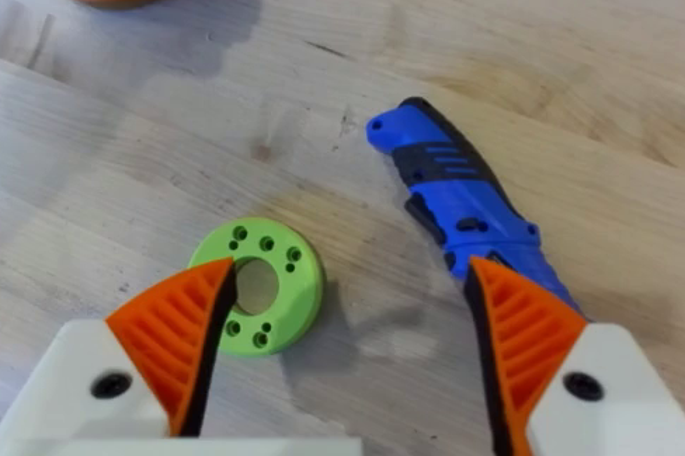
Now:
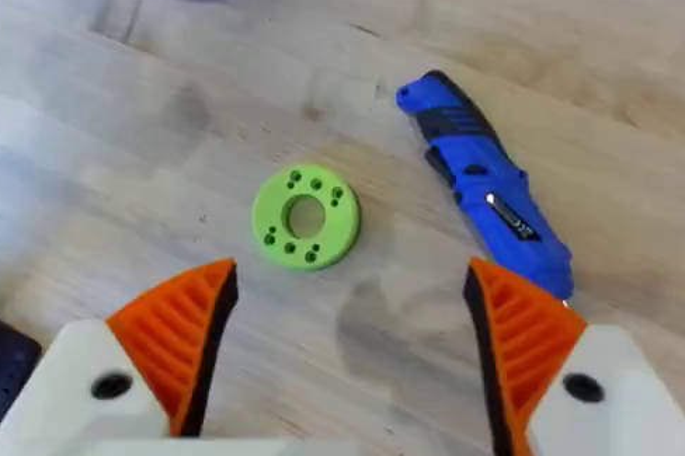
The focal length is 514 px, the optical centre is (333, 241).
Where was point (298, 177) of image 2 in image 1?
[243, 234]
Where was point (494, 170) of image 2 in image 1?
[496, 224]
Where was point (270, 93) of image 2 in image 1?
[209, 128]
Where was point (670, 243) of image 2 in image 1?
out of view
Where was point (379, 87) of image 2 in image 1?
[346, 119]
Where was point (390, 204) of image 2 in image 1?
[363, 266]
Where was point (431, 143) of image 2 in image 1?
[413, 190]
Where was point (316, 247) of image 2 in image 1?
[267, 327]
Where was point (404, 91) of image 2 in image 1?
[377, 124]
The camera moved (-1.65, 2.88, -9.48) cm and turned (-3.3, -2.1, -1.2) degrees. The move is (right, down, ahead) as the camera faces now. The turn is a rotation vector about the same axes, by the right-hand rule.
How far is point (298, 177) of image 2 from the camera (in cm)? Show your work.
Match in image 1: (243, 234)
Lens distortion: small
Without the rotation = (243, 234) rotated by (3.3, 2.1, 1.2) degrees = (263, 203)
Disparity in x = 263 - 298 = -35 px
Pixels from centre = 263 - 333 = -70 px
Depth = (focal length × move right - pixels from centre × move ahead) / disparity = (514 × (-1.65) - (-70) × (-9.48)) / (-35) = (-848.1 - 663.6) / (-35) = -1511.7 / (-35) = 43.2 cm
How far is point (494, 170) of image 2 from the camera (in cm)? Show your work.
Match in image 1: (496, 224)
Lens distortion: small
Without the rotation = (496, 224) rotated by (3.3, 2.1, 1.2) degrees = (518, 198)
Disparity in y = 198 - 170 = 28 px
Pixels from centre = 198 - 241 = -43 px
Depth = (focal length × move down - pixels from centre × move ahead) / disparity = (514 × 2.88 - (-43) × (-9.48)) / 28 = (1480.32 - 407.64) / 28 = 1072.68 / 28 = 38.3 cm
